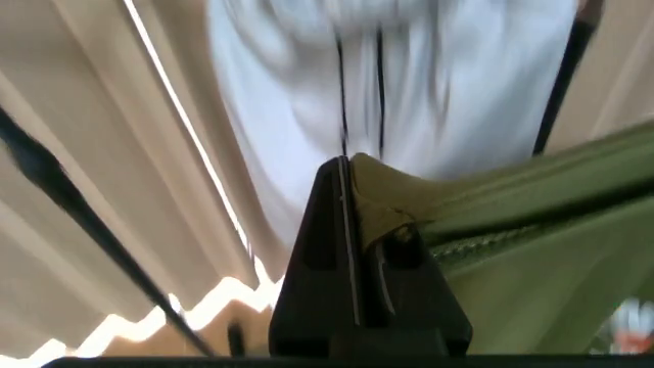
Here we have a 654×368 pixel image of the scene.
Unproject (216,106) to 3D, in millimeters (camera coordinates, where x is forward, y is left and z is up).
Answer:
(552, 181, 129)

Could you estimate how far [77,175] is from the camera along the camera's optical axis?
57.3 centimetres

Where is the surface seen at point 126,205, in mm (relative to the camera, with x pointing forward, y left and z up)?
(644, 389, -42)

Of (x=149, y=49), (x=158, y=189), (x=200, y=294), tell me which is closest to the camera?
(x=149, y=49)

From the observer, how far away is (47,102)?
491mm

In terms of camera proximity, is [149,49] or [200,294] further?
[200,294]

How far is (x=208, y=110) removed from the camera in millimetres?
547

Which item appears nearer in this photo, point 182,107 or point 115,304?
point 182,107

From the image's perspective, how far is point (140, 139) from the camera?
0.561 metres

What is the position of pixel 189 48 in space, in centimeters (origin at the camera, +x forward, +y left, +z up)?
(48.2, 19.8, 19.9)

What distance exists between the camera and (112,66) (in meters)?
0.475

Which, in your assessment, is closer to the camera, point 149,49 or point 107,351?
point 149,49

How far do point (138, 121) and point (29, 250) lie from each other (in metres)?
0.394

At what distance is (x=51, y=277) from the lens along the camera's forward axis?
724mm

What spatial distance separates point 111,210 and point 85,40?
0.323 meters

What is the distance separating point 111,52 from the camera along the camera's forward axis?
0.459 m

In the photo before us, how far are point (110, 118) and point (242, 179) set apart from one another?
9.65 inches

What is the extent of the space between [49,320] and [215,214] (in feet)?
1.797

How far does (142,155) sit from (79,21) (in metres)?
0.227

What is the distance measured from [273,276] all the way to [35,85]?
63.3 cm

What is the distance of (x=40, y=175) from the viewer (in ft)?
1.112

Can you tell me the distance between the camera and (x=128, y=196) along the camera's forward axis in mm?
635

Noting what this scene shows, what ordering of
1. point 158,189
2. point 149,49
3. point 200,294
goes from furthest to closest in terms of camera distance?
1. point 200,294
2. point 158,189
3. point 149,49
